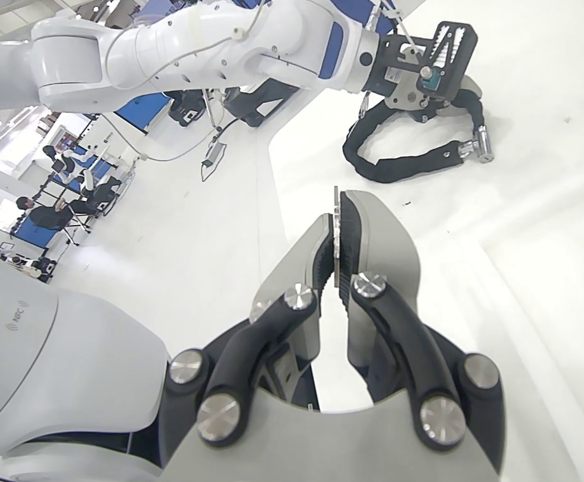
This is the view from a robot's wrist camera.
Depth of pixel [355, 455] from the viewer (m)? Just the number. 0.066
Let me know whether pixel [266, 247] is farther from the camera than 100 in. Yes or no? No.
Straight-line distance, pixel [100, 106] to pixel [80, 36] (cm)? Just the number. 8.5
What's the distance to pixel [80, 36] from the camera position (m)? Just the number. 0.359
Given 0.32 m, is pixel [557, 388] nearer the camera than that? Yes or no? Yes.
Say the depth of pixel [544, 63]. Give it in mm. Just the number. 319
